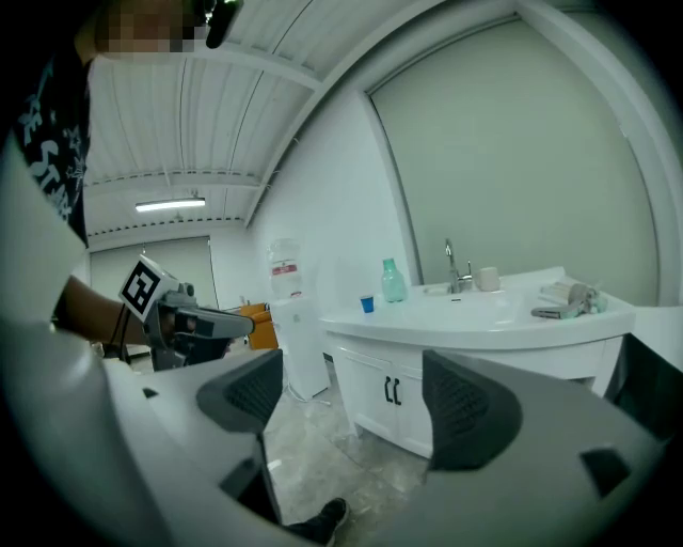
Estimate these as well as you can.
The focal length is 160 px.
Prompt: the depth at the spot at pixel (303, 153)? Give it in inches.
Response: Approximately 64.6 in.

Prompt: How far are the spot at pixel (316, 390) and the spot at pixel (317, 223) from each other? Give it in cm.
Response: Approximately 154.7 cm.

